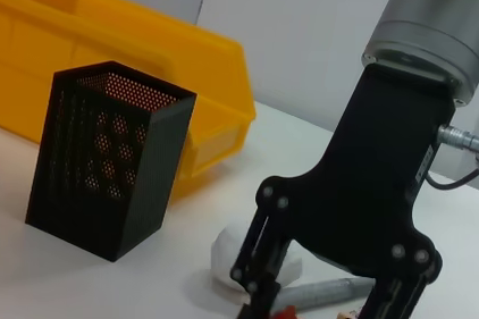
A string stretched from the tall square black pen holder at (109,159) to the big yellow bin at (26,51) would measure 0.188 m.
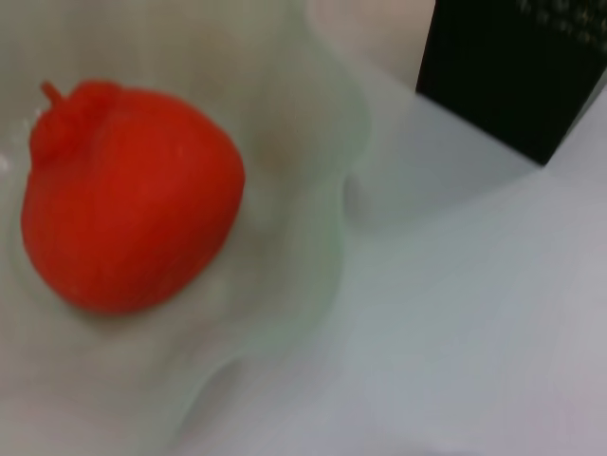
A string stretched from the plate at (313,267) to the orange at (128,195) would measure 0.091 m.
